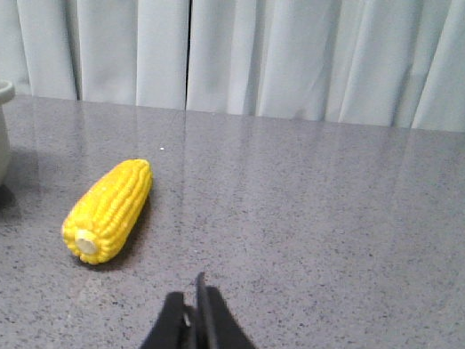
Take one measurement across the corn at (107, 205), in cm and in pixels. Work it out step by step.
Real size ≈ 4.9 cm
Edge pixels: (88, 190), (133, 225)
Size in pixels = sqrt((133 - 88)^2 + (225 - 190)^2) = 57 px
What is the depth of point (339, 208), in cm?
47.5
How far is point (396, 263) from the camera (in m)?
0.387
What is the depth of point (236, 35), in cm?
71.1
